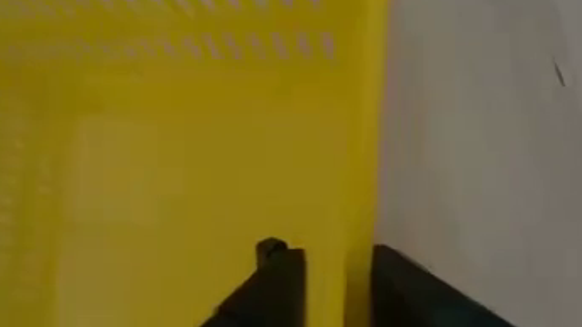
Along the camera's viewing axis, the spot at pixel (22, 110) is 17.1 centimeters out.
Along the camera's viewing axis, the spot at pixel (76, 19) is 14.3 centimeters out.
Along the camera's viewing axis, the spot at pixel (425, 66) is 16.8 centimeters out.
